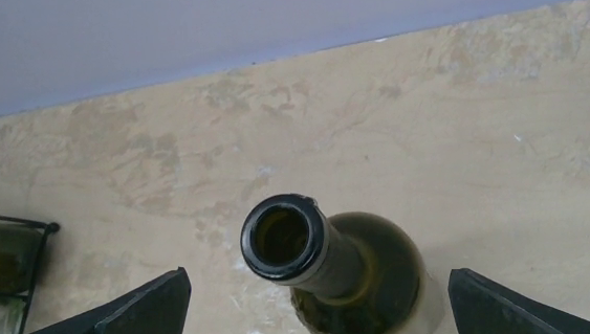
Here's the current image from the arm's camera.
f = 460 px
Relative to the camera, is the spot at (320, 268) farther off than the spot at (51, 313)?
No.
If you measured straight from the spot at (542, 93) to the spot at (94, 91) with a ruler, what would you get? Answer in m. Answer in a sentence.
The Euclidean distance from the spot at (542, 93) to the spot at (94, 91) measures 0.553 m.
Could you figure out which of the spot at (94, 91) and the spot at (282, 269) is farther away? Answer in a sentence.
Of the spot at (94, 91) and the spot at (282, 269), the camera is farther from the spot at (94, 91).
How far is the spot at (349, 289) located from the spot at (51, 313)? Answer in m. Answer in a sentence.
As the crow flies, the spot at (349, 289) to the spot at (51, 313) is 0.466 m.
